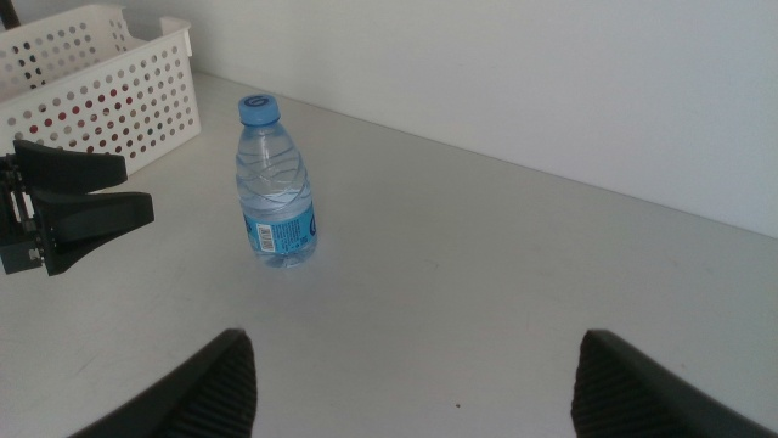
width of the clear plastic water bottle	62 millimetres
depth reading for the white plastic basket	562 millimetres
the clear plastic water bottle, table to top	166 millimetres
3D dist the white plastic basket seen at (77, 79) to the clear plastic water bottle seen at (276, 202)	261 millimetres
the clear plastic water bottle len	165 millimetres
